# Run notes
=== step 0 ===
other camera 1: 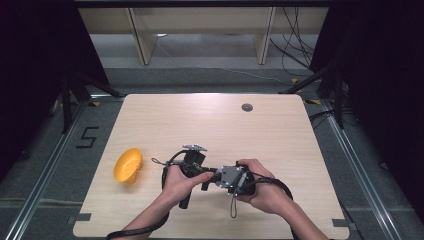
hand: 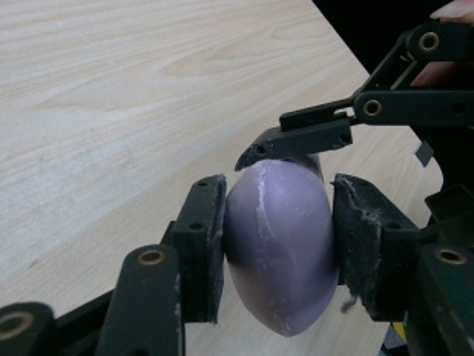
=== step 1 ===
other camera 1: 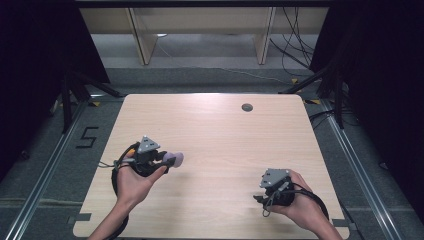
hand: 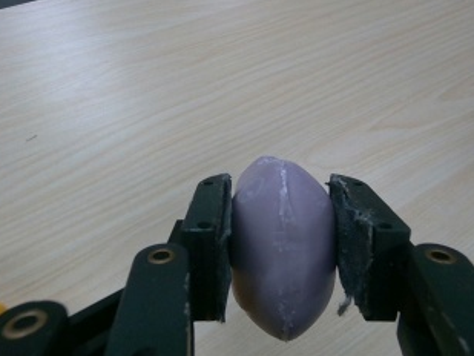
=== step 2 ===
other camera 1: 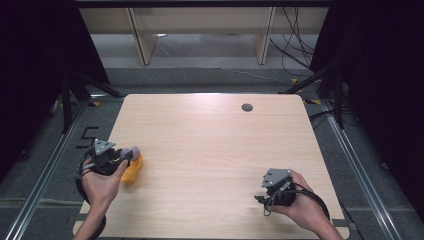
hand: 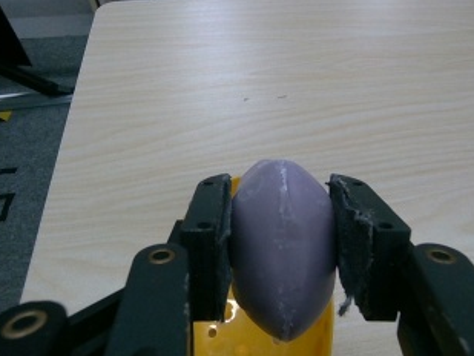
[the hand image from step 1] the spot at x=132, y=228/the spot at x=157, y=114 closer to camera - The spot at x=132, y=228
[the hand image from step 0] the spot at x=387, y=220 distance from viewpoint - 73 millimetres
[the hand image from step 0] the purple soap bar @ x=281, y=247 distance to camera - 81 millimetres
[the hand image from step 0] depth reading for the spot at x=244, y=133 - 262 millimetres
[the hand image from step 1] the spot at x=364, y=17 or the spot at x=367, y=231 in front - The spot at x=367, y=231
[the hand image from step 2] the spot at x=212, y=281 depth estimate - 76 millimetres
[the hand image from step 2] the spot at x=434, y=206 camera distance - 232 millimetres
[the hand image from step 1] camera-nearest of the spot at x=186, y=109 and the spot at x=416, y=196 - The spot at x=416, y=196
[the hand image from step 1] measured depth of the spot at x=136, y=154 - 274 millimetres
